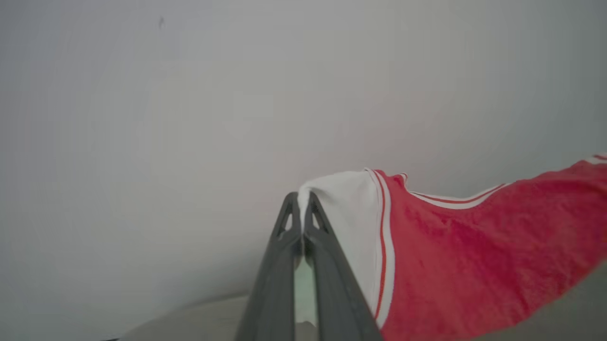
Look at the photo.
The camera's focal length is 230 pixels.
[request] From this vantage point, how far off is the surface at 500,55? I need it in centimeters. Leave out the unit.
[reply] 28.6
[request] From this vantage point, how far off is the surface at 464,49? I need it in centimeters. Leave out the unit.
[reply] 27.5
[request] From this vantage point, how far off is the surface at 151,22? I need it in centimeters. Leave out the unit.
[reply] 22.6
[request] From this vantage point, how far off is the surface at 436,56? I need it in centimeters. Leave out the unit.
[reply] 27.9
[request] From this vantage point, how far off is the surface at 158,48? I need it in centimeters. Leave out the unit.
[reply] 24.0
